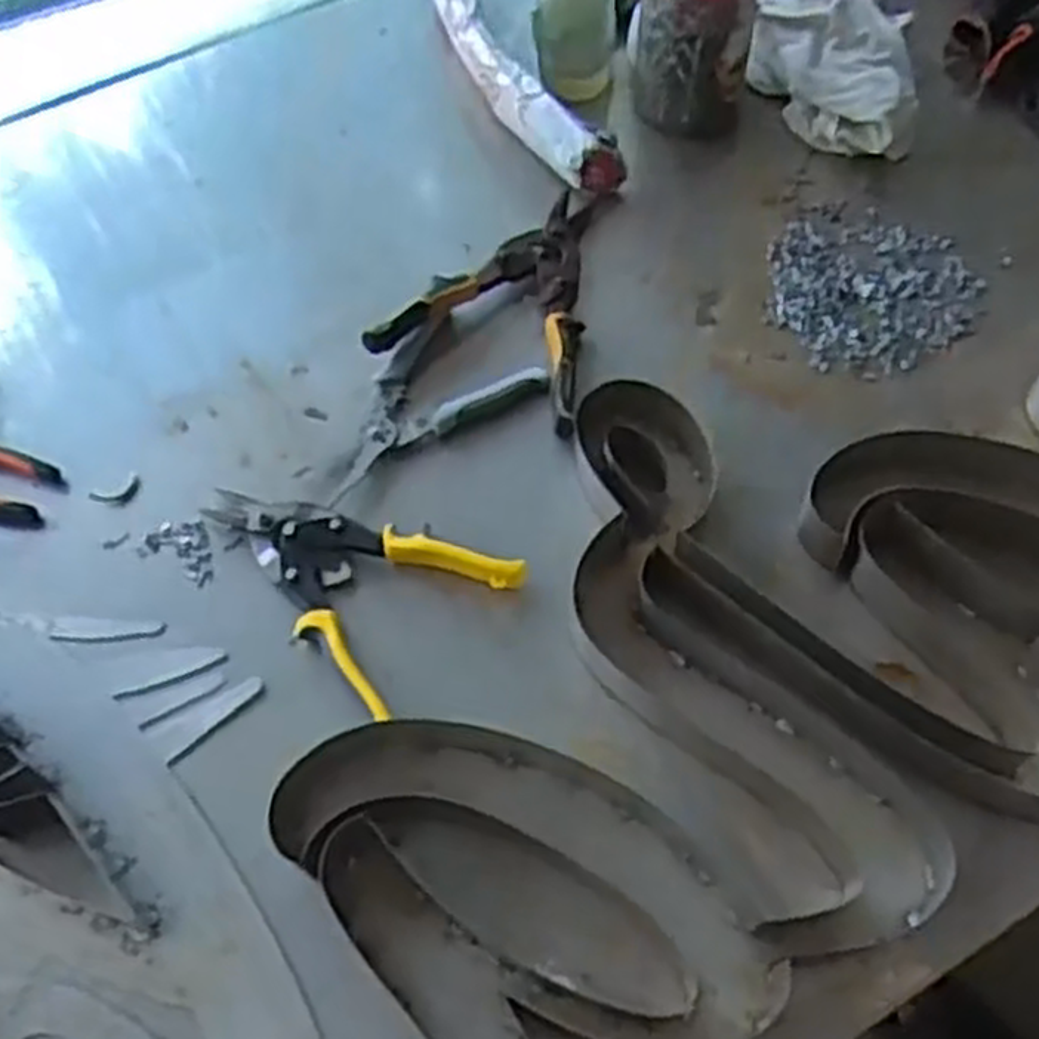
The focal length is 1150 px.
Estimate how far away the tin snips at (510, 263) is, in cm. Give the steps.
Endpoints: (364, 346), (613, 196)
Real span ~ 23.5 cm
Apparent span = sqrt((613 - 364)**2 + (346 - 196)**2) = 291 px
Depth = focal length * real span / apparent span = 1150 * 23.5 / 291 = 92.9 cm
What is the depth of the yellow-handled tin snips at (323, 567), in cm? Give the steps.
Endpoints: (203, 511), (372, 683)
Real span ~ 17.3 cm
Apparent span = sqrt((372 - 203)**2 + (683 - 511)**2) = 241 px
Depth = focal length * real span / apparent span = 1150 * 17.3 / 241 = 82.6 cm
